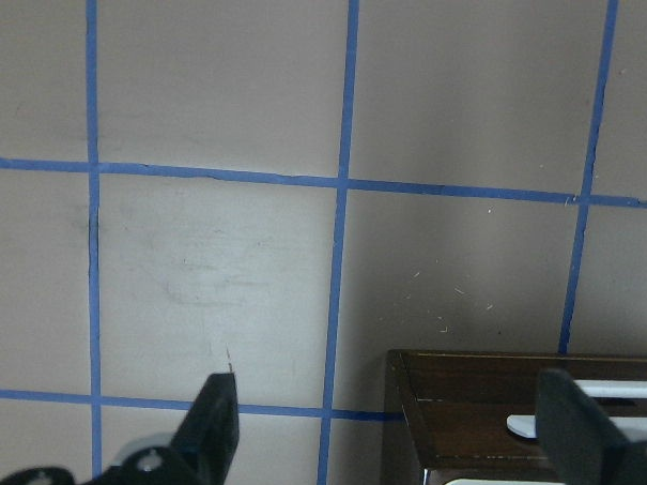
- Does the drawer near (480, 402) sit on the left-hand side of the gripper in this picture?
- No
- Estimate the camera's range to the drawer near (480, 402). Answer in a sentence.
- That's 16.2 inches.
